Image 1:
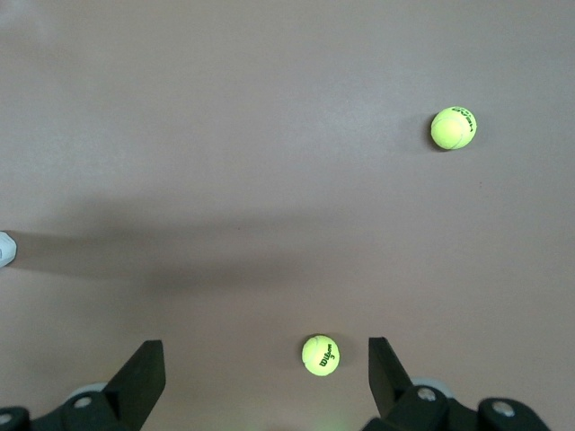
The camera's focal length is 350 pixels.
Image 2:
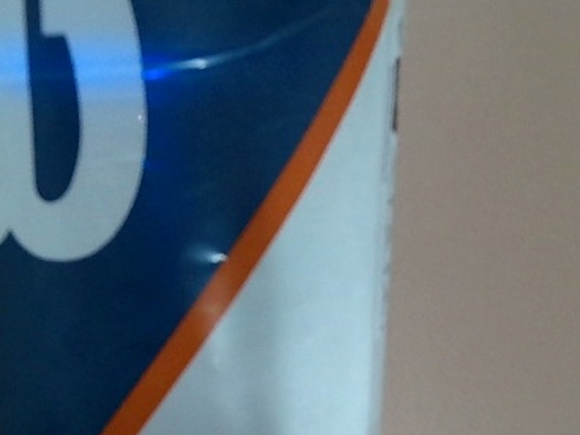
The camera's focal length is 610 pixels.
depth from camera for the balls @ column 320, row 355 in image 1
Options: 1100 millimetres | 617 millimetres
617 millimetres
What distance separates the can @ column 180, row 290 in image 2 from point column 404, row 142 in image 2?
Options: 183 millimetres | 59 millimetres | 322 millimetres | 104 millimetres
183 millimetres
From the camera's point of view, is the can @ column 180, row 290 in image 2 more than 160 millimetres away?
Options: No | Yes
No
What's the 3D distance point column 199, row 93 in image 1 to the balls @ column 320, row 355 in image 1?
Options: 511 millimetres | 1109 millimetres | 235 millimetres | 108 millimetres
511 millimetres
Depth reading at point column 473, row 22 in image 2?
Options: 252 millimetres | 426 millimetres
252 millimetres
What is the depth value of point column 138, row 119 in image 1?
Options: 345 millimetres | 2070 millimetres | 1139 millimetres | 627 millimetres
627 millimetres
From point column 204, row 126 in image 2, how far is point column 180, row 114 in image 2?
3 millimetres
